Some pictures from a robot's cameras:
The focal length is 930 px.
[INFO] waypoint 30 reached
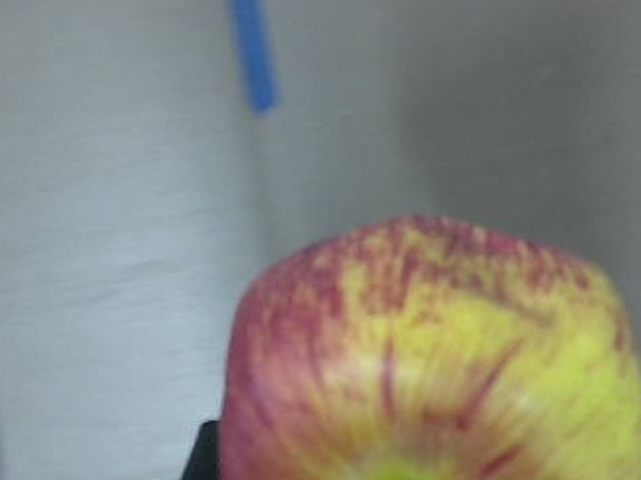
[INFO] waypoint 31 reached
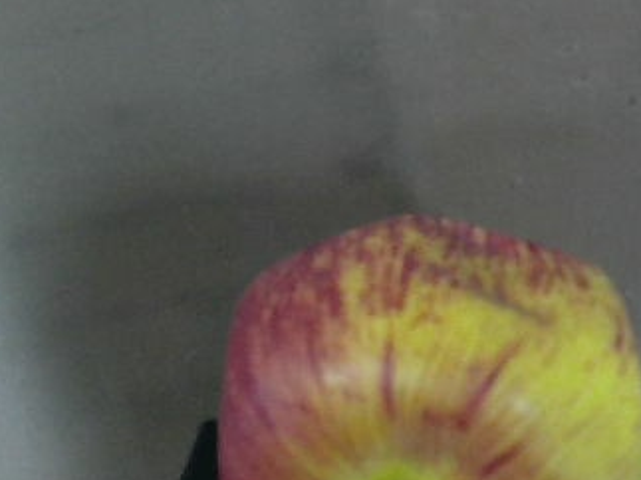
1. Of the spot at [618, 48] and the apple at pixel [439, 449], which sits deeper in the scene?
The spot at [618, 48].
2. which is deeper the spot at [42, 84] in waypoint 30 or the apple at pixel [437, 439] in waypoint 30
The spot at [42, 84] in waypoint 30.
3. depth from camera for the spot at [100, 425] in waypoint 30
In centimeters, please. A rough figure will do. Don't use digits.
Thirty-one centimetres.
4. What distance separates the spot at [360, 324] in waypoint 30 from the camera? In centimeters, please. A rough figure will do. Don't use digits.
Thirteen centimetres.
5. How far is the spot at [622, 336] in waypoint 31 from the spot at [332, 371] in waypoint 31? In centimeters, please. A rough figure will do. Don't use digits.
Four centimetres.
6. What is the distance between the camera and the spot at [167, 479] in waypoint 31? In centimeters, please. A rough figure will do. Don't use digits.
Twenty centimetres.
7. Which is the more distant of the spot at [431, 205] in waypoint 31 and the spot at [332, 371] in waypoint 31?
The spot at [431, 205] in waypoint 31.
